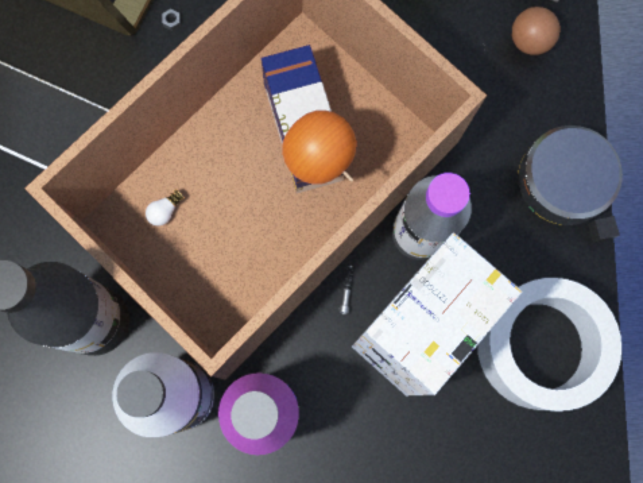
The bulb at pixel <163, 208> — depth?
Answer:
714 millimetres
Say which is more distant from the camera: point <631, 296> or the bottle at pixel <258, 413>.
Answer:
point <631, 296>
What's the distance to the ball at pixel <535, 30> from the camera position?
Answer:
736 millimetres
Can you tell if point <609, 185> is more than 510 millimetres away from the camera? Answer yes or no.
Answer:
yes
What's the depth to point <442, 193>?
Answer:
598 millimetres
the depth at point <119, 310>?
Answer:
677 millimetres
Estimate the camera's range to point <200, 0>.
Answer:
777 millimetres
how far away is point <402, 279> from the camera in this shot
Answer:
731 millimetres
